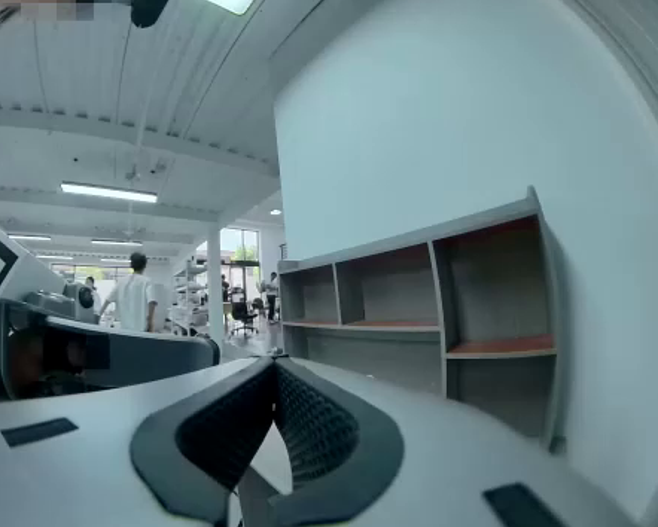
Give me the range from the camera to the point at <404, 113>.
The distance between the lens and the point at <404, 113> is 27.5in.
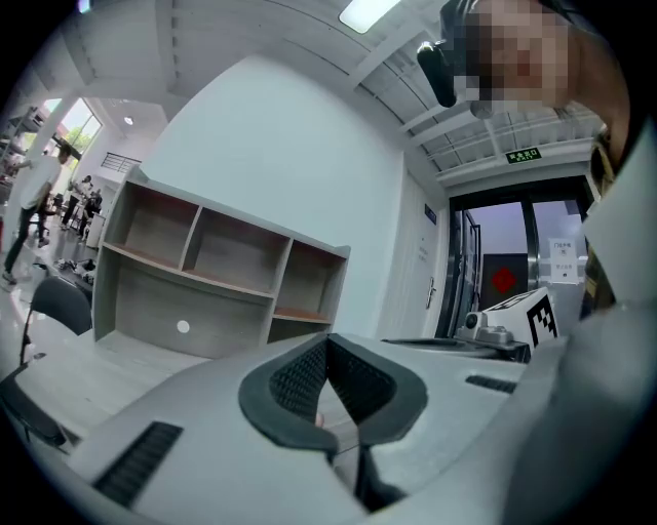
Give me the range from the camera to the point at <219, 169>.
The distance between the lens and the point at <219, 169> is 19.5in.
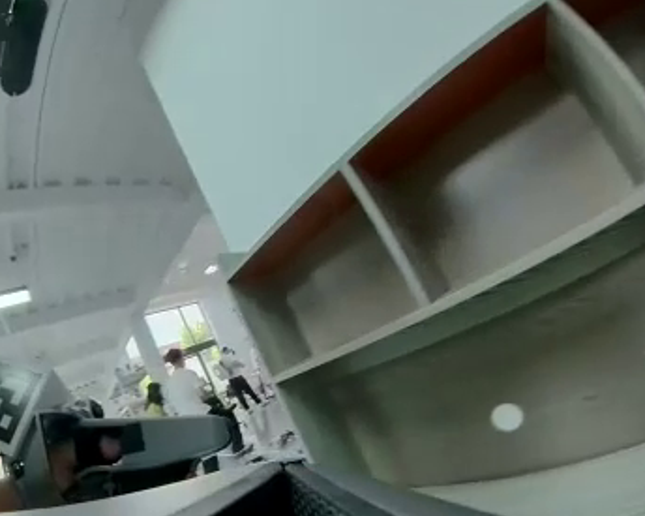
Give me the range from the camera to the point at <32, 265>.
The distance between the lens and the point at <32, 265> is 70.9in.
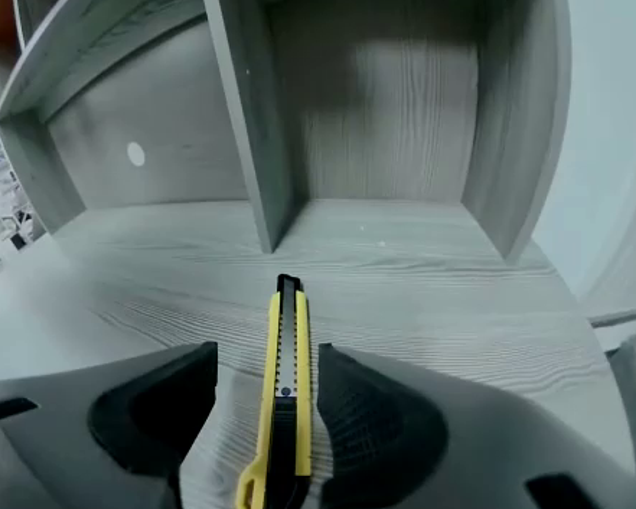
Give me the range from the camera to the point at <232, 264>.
The distance between the lens and the point at <232, 264> is 8.0in.
